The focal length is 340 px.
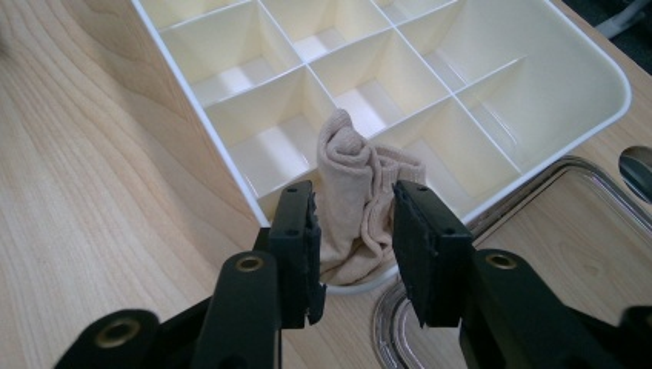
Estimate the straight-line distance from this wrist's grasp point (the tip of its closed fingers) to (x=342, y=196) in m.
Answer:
0.029

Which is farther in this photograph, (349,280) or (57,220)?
(57,220)

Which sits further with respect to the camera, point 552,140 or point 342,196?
point 552,140

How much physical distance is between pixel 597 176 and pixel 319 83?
207 millimetres

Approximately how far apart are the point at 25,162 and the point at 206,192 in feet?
0.363

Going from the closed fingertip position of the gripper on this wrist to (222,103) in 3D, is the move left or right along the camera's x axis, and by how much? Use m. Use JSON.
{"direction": "left", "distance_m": 0.063}

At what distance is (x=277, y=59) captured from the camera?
0.723ft

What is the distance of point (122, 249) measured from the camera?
0.617 ft

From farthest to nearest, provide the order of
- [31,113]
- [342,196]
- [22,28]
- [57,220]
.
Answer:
[22,28] → [31,113] → [57,220] → [342,196]

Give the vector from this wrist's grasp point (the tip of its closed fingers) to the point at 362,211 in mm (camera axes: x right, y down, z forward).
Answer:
(7, 5, 36)

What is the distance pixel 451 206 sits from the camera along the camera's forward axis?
21.3 centimetres

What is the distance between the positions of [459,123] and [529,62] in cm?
6.3

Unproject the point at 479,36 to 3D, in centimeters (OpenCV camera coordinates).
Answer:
(10.3, -9.9, 22.2)

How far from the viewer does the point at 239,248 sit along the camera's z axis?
195 mm

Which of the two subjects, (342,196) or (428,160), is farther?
(428,160)

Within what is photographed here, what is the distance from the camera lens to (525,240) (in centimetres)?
21.3

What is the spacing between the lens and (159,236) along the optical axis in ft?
0.633

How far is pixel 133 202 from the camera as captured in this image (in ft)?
0.651

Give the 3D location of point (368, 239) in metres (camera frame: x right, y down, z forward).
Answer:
(0.019, 0.024, 0.149)

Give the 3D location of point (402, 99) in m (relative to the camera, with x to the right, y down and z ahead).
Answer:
(0.053, -0.058, 0.229)

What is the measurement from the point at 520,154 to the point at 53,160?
11.84 inches

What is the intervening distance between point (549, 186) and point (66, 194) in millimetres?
309

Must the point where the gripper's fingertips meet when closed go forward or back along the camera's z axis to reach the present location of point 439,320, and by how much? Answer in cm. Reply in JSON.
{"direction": "back", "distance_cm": 3.8}

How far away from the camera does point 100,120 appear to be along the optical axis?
21.6cm

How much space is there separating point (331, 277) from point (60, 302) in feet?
0.474

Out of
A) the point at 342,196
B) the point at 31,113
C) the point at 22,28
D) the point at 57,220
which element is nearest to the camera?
the point at 342,196

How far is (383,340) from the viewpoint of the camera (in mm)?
183
